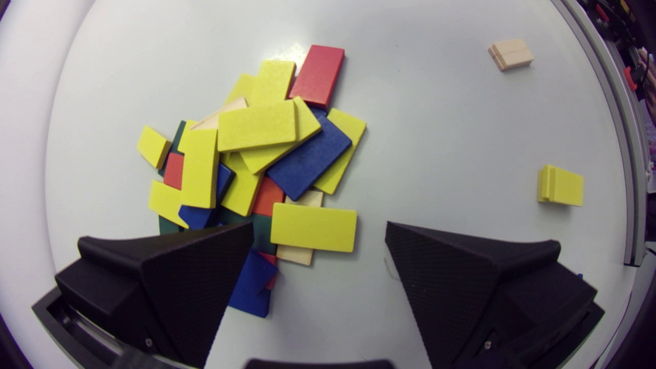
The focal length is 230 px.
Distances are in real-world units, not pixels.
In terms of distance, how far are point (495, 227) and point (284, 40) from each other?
17.9cm

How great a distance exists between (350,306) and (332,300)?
1.1cm

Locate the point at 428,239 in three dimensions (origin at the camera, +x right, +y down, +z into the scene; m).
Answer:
(0.038, 0.025, 0.072)

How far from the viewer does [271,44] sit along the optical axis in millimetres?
141

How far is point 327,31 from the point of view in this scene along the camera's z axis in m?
0.136

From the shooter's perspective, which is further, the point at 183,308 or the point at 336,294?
the point at 336,294

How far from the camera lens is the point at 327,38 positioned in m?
0.135

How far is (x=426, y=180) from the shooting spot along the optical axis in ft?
0.378

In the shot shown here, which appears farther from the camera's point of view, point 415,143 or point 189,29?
point 189,29

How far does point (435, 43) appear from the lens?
12.4cm

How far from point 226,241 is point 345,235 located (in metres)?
0.056

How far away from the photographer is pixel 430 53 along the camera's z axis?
0.405 ft

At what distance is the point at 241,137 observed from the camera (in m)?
0.110

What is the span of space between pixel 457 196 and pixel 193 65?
202 mm

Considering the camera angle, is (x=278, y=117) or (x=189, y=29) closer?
(x=278, y=117)

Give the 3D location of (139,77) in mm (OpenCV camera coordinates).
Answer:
(-173, -87, 164)

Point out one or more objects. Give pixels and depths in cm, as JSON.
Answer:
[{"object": "blue brick", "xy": [253, 286], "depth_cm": 11.2}, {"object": "yellow brick", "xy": [313, 226], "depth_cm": 11.2}]

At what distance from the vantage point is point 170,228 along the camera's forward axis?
129 millimetres
